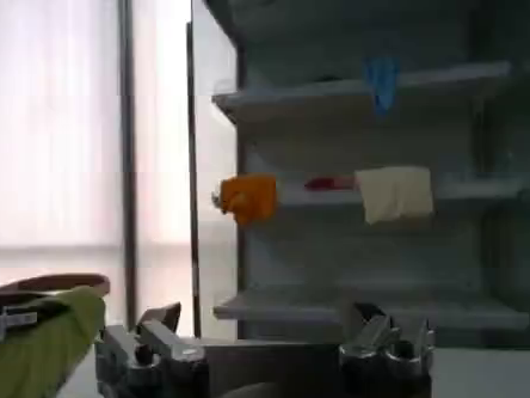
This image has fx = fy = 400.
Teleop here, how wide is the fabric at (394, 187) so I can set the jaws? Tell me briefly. Approximately 194 mm.
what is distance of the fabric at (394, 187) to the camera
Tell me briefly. Looks like 1147 mm.
